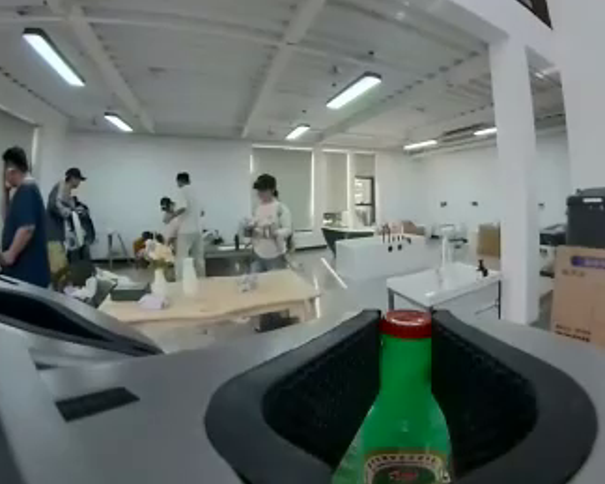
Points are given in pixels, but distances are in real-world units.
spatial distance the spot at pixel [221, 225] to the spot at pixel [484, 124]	226.3 inches
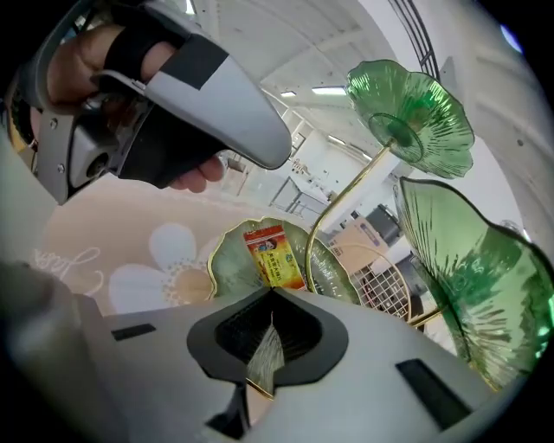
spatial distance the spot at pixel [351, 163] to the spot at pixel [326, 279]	265.5 inches
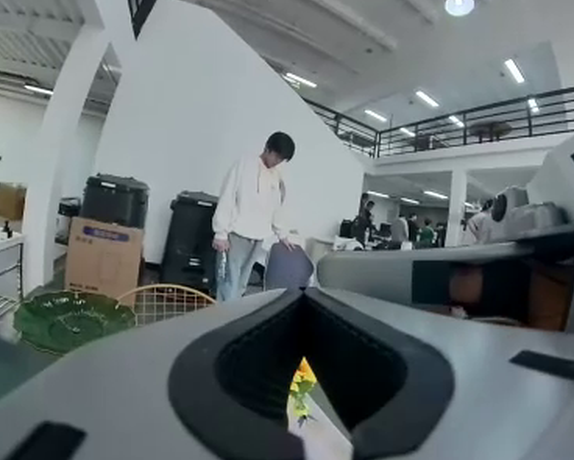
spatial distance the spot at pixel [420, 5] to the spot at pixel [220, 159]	224.4 inches
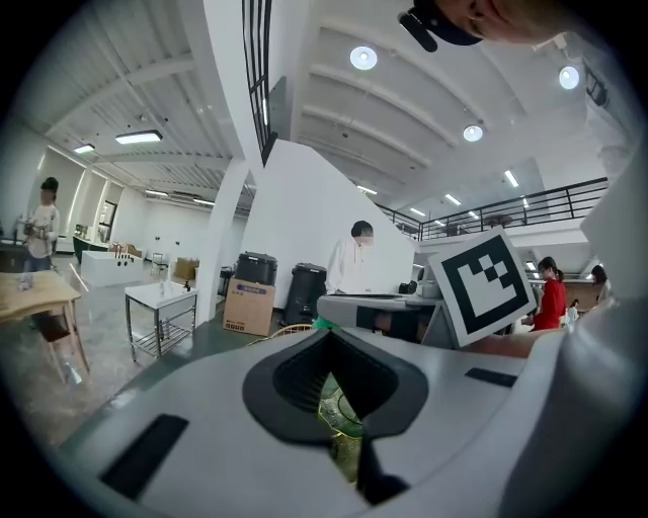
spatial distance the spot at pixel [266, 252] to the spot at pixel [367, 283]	84.4 inches
